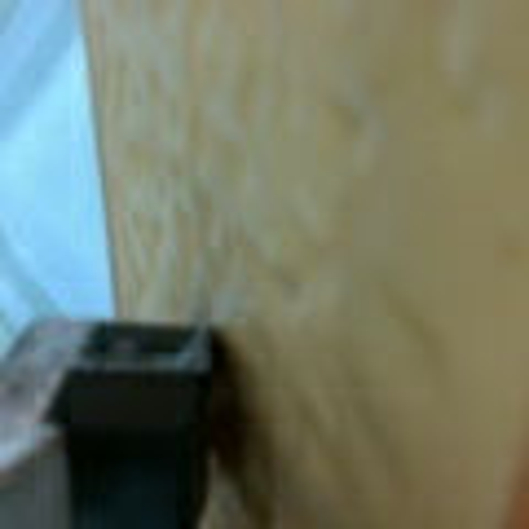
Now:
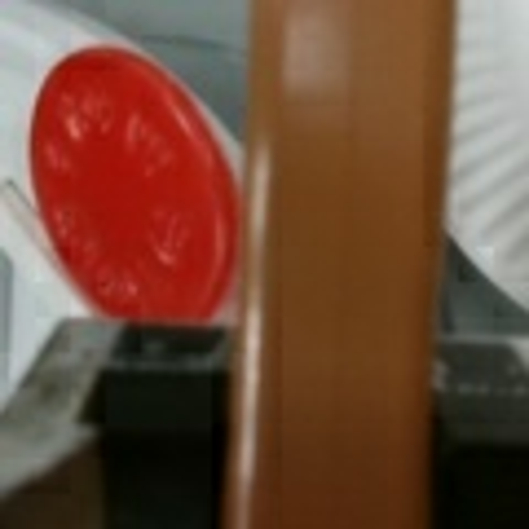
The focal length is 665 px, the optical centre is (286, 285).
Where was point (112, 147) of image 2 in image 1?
out of view
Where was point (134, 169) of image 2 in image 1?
out of view
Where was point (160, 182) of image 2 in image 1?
out of view
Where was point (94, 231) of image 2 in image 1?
out of view
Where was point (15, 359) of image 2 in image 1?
out of view
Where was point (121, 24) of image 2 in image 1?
out of view
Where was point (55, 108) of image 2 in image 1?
out of view
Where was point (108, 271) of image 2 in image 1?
out of view
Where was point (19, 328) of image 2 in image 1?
out of view
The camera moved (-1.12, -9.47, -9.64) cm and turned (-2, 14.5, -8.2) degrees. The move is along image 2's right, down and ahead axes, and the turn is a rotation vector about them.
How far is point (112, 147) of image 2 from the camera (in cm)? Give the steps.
Same point in image 1: out of view, so can't triangulate
Estimated depth ≈ 14.3 cm
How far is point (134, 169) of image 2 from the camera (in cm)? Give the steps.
Same point in image 1: out of view, so can't triangulate
Estimated depth ≈ 14.1 cm
